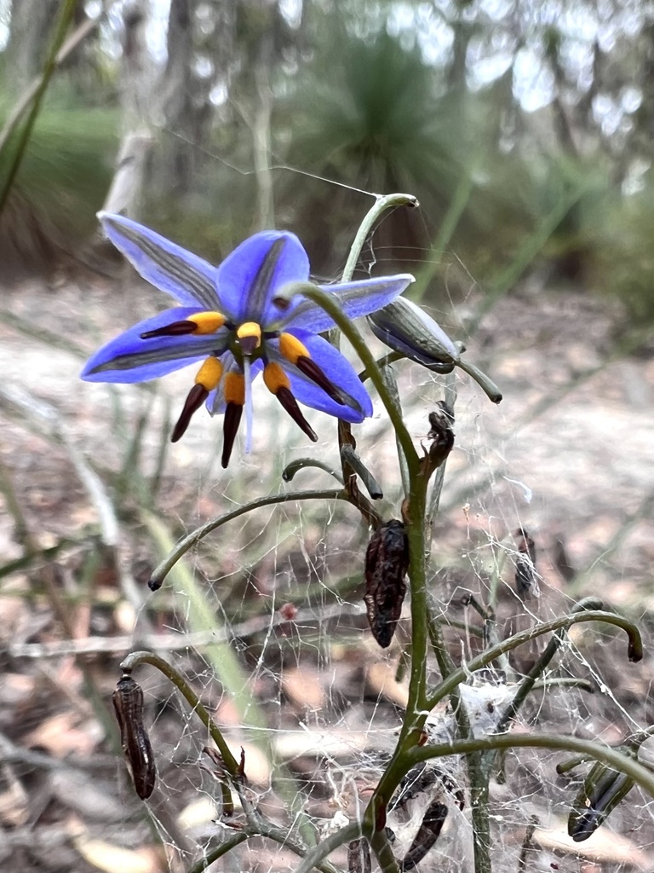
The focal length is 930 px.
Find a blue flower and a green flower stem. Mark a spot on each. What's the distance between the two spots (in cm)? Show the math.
Blue flower: at (238, 328), depth ≈ 6.0 cm
Green flower stem: at (530, 635), depth ≈ 5.3 cm
Gap in the image plane ≈ 2.5 cm
Depth gap = 6.0 - 5.3 = 0.7 cm
Straight-line distance = √(gap in the image plane² + depth gap²) = √(2.5² + 0.7²) = 2.6 cm
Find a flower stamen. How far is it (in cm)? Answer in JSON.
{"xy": [232, 411], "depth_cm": 6.0}
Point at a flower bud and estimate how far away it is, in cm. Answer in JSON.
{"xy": [414, 335], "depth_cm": 5.6}
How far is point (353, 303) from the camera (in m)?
0.058
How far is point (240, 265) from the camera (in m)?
0.057
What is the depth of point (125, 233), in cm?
5.8
